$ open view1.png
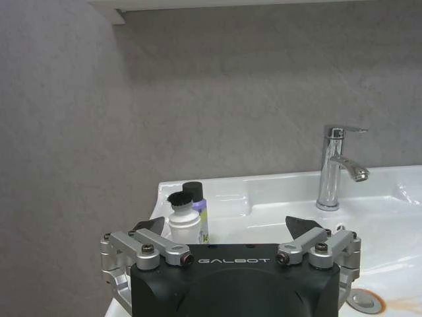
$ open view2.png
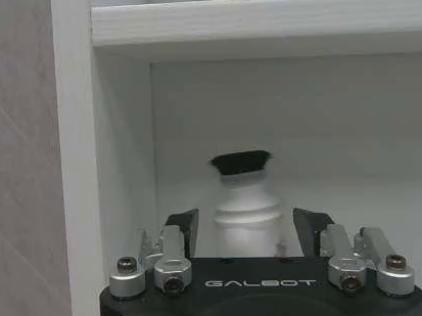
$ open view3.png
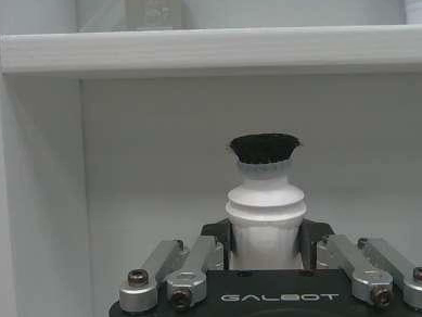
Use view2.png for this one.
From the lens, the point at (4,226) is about 31.1 centimetres away.
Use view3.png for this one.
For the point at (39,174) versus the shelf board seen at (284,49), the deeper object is the point at (39,174).
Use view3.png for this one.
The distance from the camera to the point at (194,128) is 28.6 centimetres.
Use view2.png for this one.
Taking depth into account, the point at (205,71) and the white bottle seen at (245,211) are 10.2 centimetres apart.
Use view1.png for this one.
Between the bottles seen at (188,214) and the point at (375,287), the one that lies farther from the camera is the point at (375,287).
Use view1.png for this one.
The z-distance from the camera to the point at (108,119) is 60.8 centimetres.
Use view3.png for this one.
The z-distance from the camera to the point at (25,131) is 21.8 centimetres.
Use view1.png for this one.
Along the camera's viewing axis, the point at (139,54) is 55.3 centimetres out.
